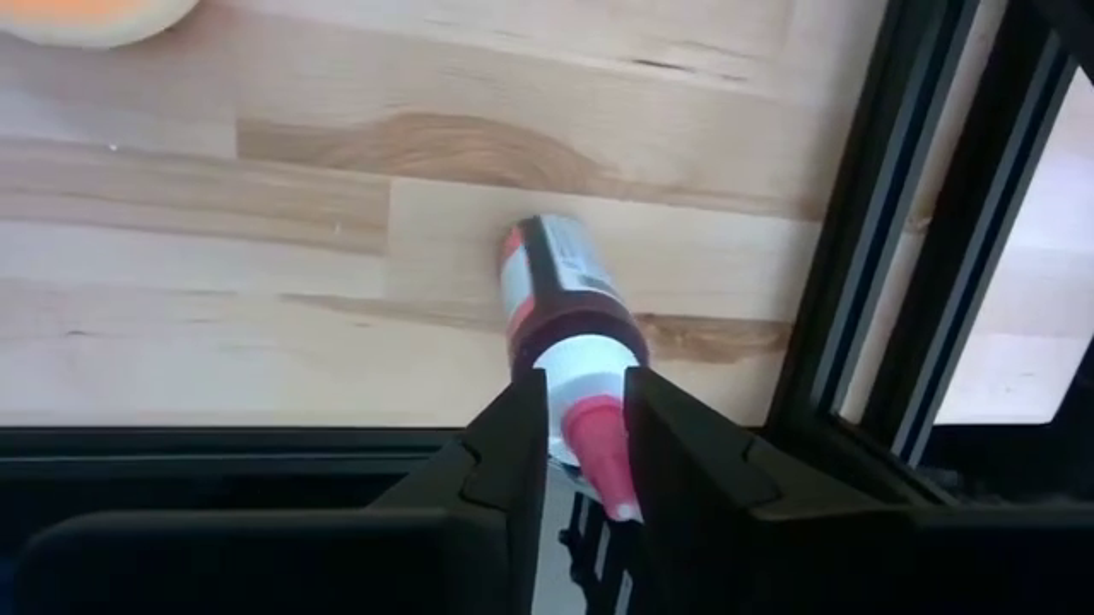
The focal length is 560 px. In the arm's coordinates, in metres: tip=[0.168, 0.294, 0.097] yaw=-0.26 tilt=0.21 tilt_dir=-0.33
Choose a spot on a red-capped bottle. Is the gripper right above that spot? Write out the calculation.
Red-capped bottle: pixel (556, 291)
Where the gripper would land: (583, 374)
Error right in the picture ≈ 0.002 m
Error up in the picture ≈ 0.007 m
Picture right, in the arm's axes = (cos(yaw), sin(yaw)) = (cos(-0.26), sin(-0.26)) = (0.966, -0.257)
Picture up, in the arm's axes = (-sin(yaw), cos(yaw)) = (0.257, 0.966)
Move = error right * picture right + error up * picture up = 0.002 * (0.966, -0.257) + 0.007 * (0.257, 0.966) = (0.004, 0.006) m
New position = tip + move = (0.168, 0.294) + (0.004, 0.006) = (0.172, 0.300) m
Length of the move = sqrt(0.004^2 + 0.006^2) = 0.007 m
Lined up (within 0.02 m)? 0.007 < 0.02, so yes
